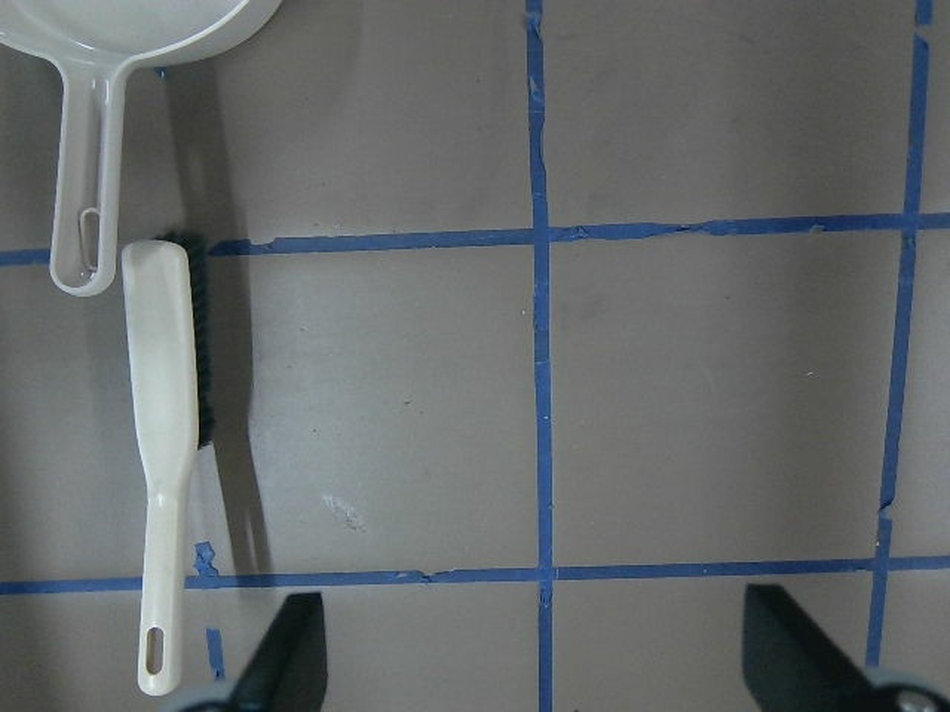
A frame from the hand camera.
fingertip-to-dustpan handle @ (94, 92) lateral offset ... 23 cm to the left
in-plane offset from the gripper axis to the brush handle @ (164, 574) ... 20 cm to the left and 10 cm down
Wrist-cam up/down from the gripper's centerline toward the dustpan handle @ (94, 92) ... up
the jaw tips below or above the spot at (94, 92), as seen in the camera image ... below
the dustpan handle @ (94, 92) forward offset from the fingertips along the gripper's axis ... 25 cm
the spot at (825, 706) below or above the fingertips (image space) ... below
